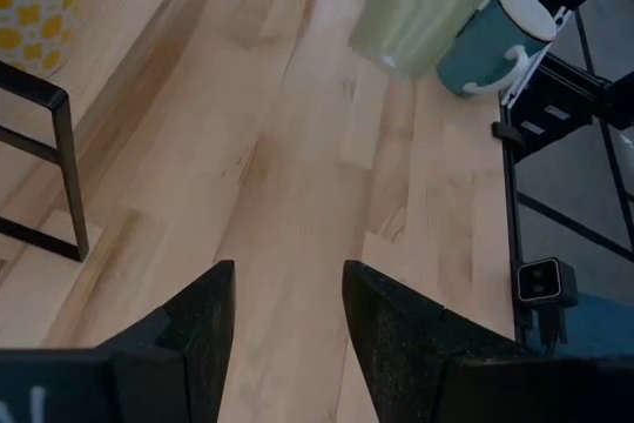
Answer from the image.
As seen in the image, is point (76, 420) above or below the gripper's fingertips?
Below.
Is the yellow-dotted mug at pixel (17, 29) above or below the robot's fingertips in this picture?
Above.
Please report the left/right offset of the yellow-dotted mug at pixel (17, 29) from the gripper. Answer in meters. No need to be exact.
0.11 meters to the left.
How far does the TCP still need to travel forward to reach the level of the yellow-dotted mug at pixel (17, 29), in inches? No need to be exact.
3 inches.
